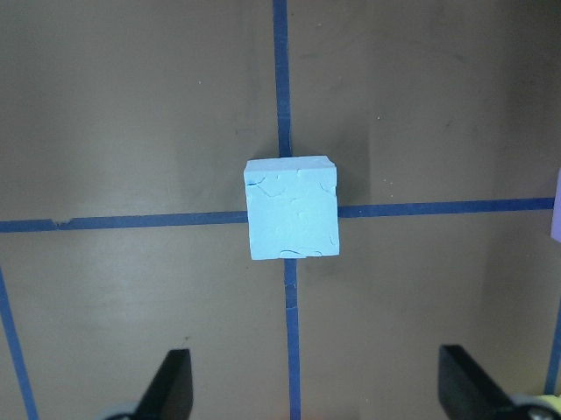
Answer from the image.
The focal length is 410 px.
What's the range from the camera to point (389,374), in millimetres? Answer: roughly 373 millimetres
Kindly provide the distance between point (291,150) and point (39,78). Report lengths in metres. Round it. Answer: roughly 0.19 metres
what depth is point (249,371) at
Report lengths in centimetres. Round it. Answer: roughly 37 centimetres
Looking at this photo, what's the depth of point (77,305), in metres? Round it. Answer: roughly 0.35 metres
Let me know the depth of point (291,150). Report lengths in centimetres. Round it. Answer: roughly 32 centimetres
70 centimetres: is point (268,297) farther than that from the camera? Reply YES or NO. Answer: NO
